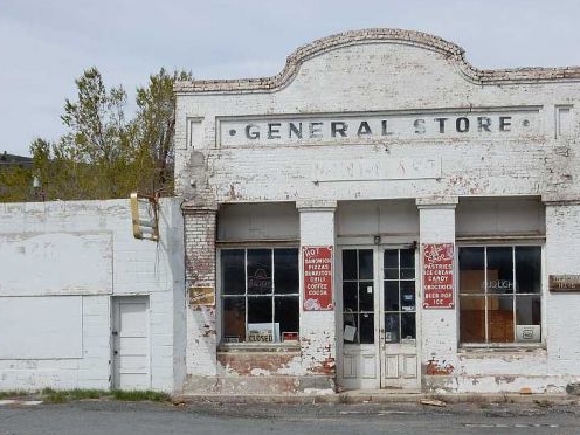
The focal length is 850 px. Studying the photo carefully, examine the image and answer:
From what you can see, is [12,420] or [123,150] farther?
[123,150]

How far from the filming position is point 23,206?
51.7 ft

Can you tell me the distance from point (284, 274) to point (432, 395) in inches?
134

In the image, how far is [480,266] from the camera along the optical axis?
49.8ft

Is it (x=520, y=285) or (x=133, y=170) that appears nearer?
(x=520, y=285)

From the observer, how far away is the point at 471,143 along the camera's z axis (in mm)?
14887

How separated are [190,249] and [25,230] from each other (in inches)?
124

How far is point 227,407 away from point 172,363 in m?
1.47

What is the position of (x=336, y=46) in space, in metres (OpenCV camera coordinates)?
(0.82, -3.04, 15.24)

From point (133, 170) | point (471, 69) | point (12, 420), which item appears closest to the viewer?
point (12, 420)

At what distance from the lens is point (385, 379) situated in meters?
15.3

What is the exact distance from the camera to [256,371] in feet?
49.2

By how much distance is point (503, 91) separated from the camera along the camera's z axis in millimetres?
14946

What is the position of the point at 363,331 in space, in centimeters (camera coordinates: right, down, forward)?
(134, 208, 1549)

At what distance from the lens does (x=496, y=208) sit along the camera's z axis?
1534cm

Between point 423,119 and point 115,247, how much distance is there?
19.7 ft

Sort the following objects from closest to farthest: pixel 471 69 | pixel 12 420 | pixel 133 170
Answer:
pixel 12 420
pixel 471 69
pixel 133 170

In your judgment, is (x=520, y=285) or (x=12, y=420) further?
(x=520, y=285)

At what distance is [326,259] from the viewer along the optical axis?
15.1m

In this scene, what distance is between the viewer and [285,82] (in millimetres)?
15367

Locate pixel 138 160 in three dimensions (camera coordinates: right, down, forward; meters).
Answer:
(-4.78, -1.79, 27.08)

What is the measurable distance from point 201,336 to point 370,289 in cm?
316

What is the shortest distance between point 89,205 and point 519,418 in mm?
8364
